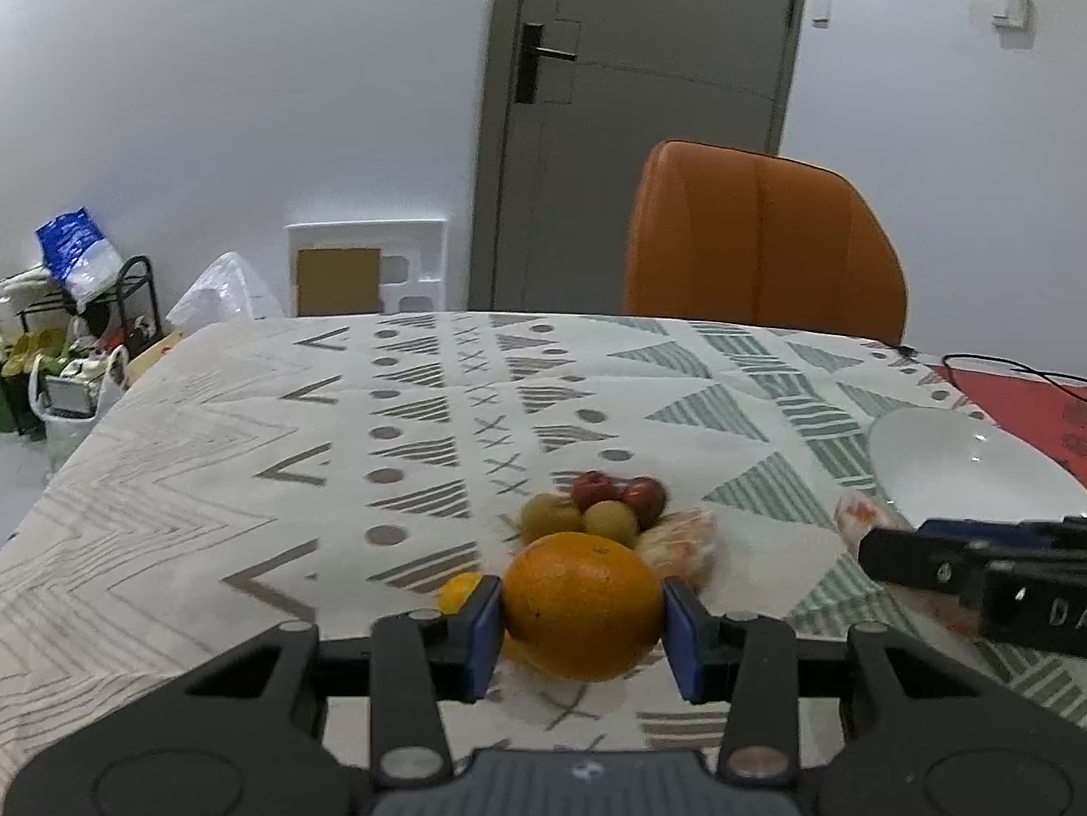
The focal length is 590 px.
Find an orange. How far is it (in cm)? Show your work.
Location: (580, 598)
Endpoints: (583, 533), (583, 680)
Size in the image = 680 - 533 = 147 px
Physical size ≈ 3.5 cm
Depth = focal length · physical size / size in the image = 590 · 3.5 / 147 = 14.0 cm
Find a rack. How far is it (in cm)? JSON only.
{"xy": [138, 271], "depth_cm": 134.0}
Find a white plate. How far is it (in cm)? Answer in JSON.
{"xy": [938, 461], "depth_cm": 35.3}
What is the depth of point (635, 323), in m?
0.515
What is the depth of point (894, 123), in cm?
110.4
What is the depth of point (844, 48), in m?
1.215
